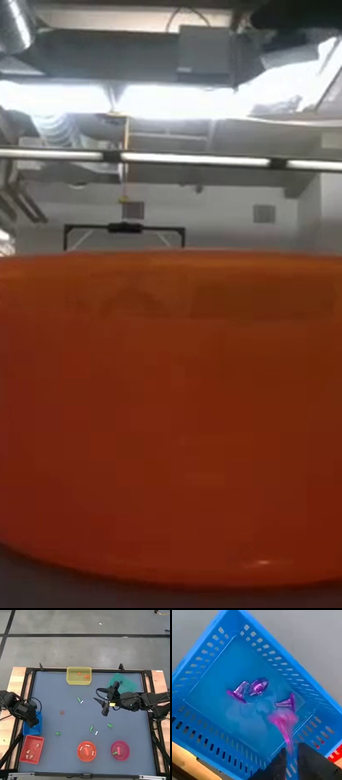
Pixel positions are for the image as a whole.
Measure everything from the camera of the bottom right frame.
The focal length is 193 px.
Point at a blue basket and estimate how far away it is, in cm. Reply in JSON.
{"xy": [195, 687], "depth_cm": 19.8}
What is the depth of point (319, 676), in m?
0.224
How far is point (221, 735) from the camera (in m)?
0.209
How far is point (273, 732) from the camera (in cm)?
23.3
